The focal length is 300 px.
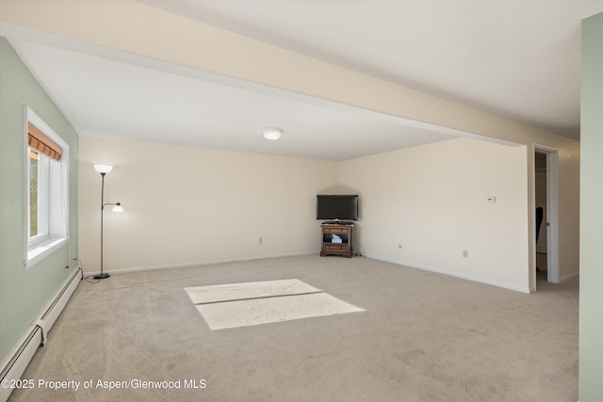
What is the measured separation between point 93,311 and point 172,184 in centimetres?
268

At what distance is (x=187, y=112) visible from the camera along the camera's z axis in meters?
3.51

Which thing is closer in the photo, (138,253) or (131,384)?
(131,384)

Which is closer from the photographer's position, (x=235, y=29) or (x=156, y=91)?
(x=235, y=29)

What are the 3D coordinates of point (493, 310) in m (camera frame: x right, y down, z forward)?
(2.16, 1.23, 3.34)

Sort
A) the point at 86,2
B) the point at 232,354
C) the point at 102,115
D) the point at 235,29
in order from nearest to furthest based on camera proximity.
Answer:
the point at 86,2 < the point at 235,29 < the point at 232,354 < the point at 102,115

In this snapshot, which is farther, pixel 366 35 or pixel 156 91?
pixel 156 91

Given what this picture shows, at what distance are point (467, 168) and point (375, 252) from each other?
8.46 feet

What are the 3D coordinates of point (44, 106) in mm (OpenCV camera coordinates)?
(-2456, -901, 2844)

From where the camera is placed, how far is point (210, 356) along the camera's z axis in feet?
7.68

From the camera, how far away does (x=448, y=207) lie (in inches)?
197

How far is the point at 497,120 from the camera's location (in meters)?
3.54

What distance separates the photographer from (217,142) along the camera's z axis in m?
5.23

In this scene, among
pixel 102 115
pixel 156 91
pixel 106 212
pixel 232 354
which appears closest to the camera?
pixel 232 354

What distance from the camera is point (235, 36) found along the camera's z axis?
6.02ft

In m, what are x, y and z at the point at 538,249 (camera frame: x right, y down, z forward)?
(5.74, 1.19, 7.21)

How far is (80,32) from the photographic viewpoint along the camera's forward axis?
1416 millimetres

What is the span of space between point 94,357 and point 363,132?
3.95m

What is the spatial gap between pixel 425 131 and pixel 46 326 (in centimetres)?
484

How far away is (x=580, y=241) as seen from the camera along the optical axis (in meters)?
1.72

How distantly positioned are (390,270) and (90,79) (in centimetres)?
490

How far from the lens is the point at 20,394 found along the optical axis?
1861mm

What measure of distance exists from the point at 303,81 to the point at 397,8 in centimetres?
72
